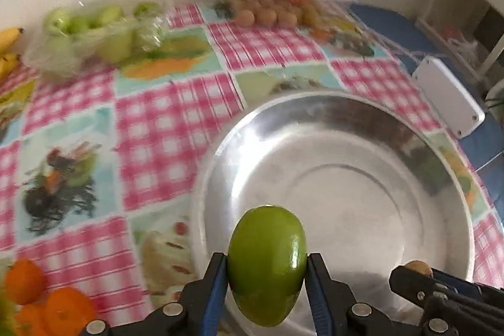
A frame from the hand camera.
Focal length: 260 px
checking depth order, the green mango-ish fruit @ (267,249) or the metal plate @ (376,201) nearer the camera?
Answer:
Looking at the green mango-ish fruit @ (267,249) and the metal plate @ (376,201), what sits nearer the lens is the green mango-ish fruit.
